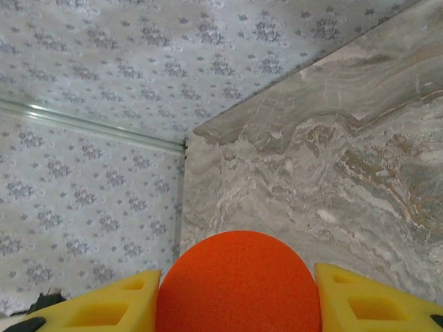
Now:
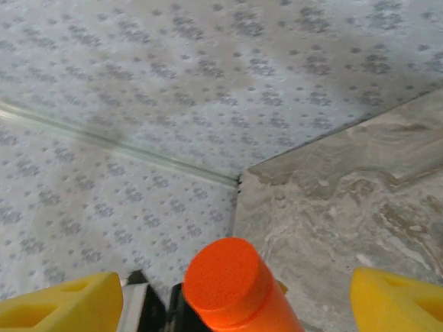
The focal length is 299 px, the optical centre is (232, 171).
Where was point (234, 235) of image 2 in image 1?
[183, 205]
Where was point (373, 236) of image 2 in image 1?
[335, 188]
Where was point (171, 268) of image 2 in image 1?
[114, 248]
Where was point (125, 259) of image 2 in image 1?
[55, 245]
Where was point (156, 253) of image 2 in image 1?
[94, 233]
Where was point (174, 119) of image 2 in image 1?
[94, 70]
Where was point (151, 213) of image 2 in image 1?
[83, 188]
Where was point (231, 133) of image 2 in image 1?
[168, 86]
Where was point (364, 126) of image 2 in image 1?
[319, 65]
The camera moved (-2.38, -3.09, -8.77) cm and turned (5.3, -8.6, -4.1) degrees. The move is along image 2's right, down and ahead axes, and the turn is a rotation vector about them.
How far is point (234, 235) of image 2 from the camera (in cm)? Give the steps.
Same point in image 1: (183, 205)
Lens distortion: small
Corrected for the turn = (183, 205) rotated by (-5.3, 8.6, 4.1) degrees = (225, 231)
Parallax in x = 225 - 234 = -9 px, too small to triangulate
Depth ≈ 86.8 cm
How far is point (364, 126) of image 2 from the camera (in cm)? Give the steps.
Same point in image 1: (319, 65)
Lens distortion: small
Corrected for the turn = (319, 65) rotated by (-5.3, 8.6, 4.1) degrees = (374, 98)
Parallax in y = 98 - 126 = -28 px
Pixels from centre = 98 - 171 = -73 px
Depth = (focal length * move down - pixels from centre * move ahead) / parallax = (299 * (-3.09) - (-73) * (-8.77)) / (-28) = (-923.91 - 640.21) / (-28) = -1564.12 / (-28) = 55.9 cm
